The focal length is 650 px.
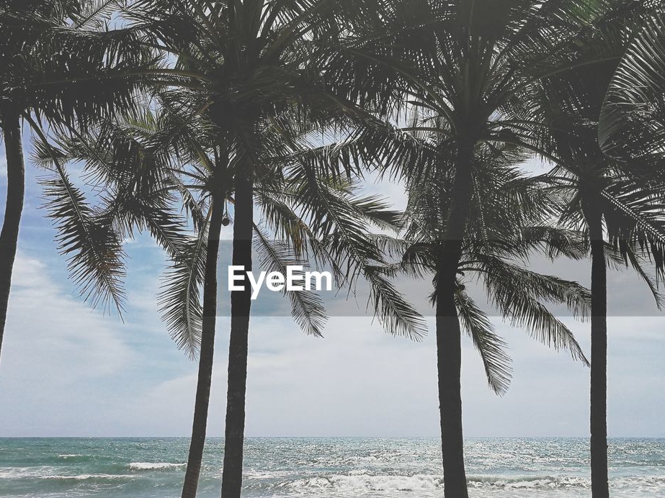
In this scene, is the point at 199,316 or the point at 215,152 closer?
the point at 215,152

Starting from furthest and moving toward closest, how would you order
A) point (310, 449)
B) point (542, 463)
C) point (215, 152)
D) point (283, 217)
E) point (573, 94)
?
point (310, 449) → point (542, 463) → point (283, 217) → point (215, 152) → point (573, 94)

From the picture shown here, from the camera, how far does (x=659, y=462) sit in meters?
43.6

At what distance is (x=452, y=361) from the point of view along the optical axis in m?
7.27

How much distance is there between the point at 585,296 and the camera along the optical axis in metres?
11.5

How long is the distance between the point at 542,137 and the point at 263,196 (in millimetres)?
4500

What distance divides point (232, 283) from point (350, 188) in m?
2.89

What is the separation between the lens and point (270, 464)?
41.2 meters

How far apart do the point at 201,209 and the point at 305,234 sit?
6.81 ft

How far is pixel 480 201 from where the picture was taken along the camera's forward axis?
360 inches

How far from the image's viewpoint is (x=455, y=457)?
698 cm

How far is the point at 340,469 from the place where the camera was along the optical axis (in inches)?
1468

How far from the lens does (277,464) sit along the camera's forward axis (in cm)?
4132

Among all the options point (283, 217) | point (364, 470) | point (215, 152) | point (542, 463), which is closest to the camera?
point (215, 152)

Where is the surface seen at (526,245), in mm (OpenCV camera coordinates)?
(3351, -65, 11234)

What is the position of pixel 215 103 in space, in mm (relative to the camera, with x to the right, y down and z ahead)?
(-1317, -1636, 7467)

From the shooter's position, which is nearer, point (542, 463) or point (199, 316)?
point (199, 316)

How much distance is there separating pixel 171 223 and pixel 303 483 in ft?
72.4

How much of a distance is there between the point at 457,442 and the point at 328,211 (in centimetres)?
310

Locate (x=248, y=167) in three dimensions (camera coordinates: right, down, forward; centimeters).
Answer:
(-91, -89, 718)

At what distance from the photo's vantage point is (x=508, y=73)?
7.17m

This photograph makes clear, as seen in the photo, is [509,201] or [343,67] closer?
[343,67]

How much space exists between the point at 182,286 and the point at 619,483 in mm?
25903
